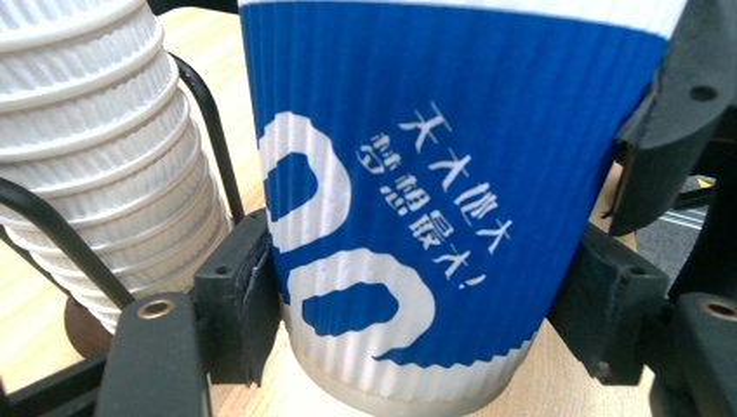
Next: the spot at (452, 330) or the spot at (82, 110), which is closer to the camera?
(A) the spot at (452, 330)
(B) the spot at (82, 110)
(A) the spot at (452, 330)
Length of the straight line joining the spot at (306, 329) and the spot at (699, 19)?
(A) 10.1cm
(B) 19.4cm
(A) 10.1cm
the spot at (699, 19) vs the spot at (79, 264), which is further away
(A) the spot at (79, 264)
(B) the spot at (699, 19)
(A) the spot at (79, 264)
